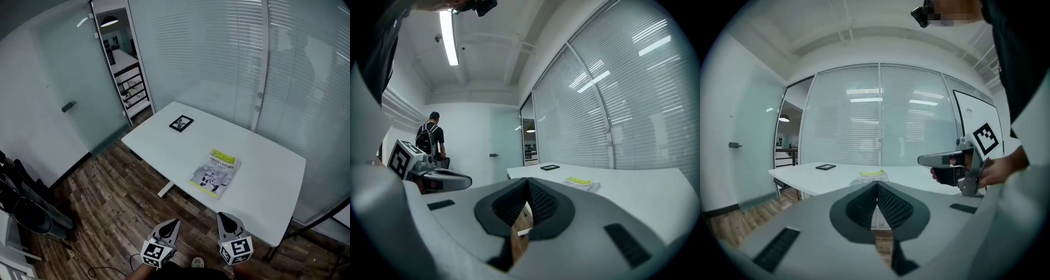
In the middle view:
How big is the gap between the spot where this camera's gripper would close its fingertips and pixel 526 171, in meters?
0.665

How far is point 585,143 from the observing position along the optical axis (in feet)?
1.998

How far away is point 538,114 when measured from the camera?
136.4 centimetres

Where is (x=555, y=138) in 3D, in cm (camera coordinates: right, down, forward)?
(36.1, 0.5, 97.6)

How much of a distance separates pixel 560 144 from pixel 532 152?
1.497m

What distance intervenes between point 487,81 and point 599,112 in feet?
9.519

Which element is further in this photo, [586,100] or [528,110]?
[528,110]

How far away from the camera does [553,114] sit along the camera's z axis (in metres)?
1.019

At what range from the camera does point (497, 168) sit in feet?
6.087

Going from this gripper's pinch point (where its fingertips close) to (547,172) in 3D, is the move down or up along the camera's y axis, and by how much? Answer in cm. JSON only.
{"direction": "down", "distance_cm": 22.6}

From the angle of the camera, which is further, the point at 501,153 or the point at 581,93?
the point at 501,153

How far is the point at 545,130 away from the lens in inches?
46.10

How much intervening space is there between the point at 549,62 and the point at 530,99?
94.3cm

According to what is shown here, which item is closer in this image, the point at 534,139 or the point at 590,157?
the point at 590,157

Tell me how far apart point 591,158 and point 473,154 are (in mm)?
2101

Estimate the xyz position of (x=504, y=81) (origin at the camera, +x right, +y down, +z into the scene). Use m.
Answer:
(-0.689, -1.779, 2.258)

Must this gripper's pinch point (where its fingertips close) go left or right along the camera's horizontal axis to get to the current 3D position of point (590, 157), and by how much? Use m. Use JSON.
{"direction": "right", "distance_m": 0.525}

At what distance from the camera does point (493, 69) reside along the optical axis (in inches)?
73.16

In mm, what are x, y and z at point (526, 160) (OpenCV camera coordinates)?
(14, 618, 2240)

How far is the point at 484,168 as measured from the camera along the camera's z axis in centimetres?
174.8

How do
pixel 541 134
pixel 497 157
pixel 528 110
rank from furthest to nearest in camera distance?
pixel 528 110
pixel 497 157
pixel 541 134

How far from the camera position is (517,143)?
7.015 ft

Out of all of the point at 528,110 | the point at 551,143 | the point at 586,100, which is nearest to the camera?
the point at 586,100

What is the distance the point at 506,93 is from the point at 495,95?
0.346 metres

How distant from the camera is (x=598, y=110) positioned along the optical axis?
19.49 inches

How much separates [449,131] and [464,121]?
0.439 meters

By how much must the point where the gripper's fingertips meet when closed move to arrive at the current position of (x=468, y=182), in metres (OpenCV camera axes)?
(-0.123, 0.046, 0.043)
